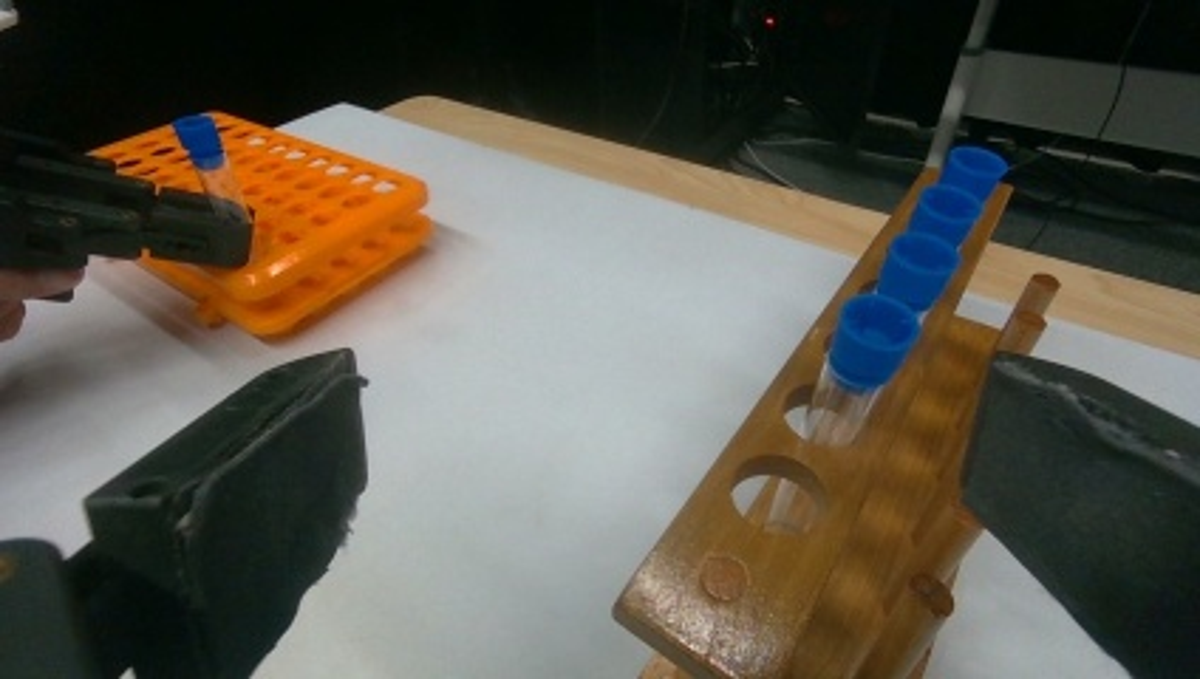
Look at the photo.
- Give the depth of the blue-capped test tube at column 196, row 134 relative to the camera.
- The blue-capped test tube at column 196, row 134 sits about 26.0 centimeters away.
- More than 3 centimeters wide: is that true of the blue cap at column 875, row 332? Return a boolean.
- false
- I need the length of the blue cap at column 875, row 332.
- Around 2.0 centimeters long.
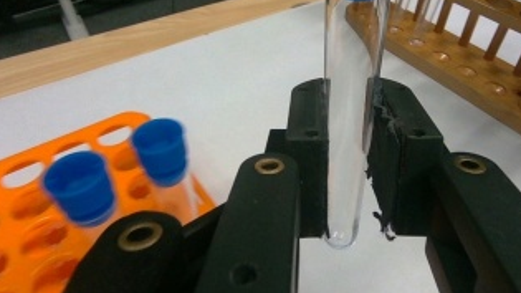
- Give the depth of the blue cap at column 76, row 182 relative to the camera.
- The blue cap at column 76, row 182 sits about 9.9 centimeters away.
